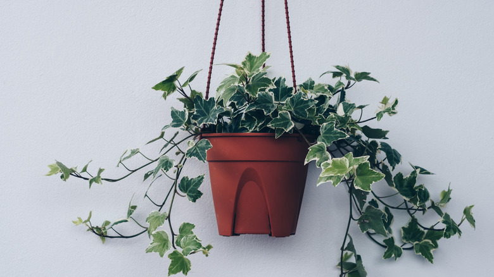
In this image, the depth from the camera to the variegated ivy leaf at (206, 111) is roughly 70.1 cm.
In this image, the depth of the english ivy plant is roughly 67.5 cm.
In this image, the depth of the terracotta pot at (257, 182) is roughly 70.4 cm.
